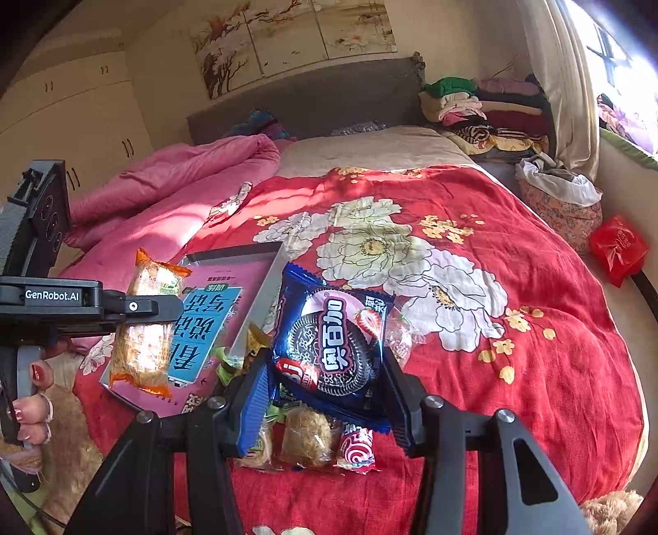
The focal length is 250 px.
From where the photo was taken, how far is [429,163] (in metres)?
0.706

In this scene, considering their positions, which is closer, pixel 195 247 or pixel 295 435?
pixel 295 435

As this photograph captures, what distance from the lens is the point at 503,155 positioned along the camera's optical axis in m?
1.092

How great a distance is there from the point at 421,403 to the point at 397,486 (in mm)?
127

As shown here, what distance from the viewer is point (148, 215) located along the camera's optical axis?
605 mm

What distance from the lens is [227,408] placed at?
2.95 inches

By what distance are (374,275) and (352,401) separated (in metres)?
0.229

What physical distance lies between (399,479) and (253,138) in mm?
1139

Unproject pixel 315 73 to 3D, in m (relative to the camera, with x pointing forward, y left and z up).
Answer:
(1.481, 0.088, 1.716)

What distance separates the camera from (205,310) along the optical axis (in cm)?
34.7

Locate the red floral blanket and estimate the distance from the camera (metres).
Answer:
(513, 370), 0.171 metres

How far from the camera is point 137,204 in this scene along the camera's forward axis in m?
0.667

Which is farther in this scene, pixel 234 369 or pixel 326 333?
pixel 234 369

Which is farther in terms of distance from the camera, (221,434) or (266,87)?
(266,87)

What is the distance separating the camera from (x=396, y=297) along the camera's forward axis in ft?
0.887

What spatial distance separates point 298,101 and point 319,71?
0.320m

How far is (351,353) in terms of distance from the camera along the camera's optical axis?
10.7cm

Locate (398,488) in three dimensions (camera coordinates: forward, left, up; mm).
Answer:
(137, -54, -148)
